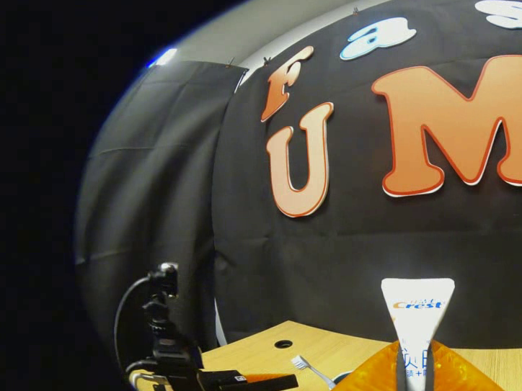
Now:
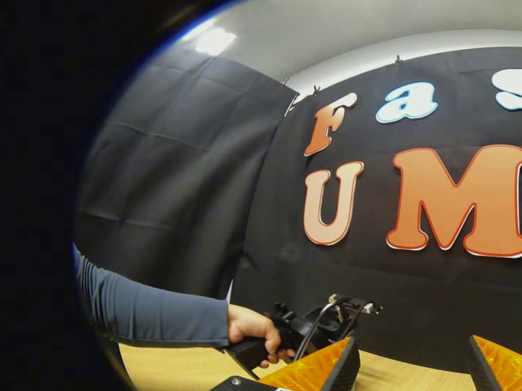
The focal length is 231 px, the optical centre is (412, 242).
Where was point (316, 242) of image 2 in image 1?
[292, 215]
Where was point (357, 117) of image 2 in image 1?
[317, 64]
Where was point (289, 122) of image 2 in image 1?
[240, 96]
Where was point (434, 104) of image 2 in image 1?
[412, 31]
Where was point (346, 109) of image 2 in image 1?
[302, 61]
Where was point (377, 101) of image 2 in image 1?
[338, 44]
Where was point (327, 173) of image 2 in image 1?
[290, 130]
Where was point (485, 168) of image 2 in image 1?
[503, 77]
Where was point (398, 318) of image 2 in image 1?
hidden
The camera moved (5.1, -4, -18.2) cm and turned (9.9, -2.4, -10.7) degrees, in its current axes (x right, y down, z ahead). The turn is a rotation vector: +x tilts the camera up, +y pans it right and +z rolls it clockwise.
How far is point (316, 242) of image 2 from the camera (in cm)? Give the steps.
In image 1: (292, 215)
Lens distortion: too large to triangulate
Estimated depth ≈ 75.6 cm
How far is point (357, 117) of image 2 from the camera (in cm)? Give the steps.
In image 1: (317, 64)
Lens distortion: too large to triangulate
Estimated depth ≈ 77.6 cm
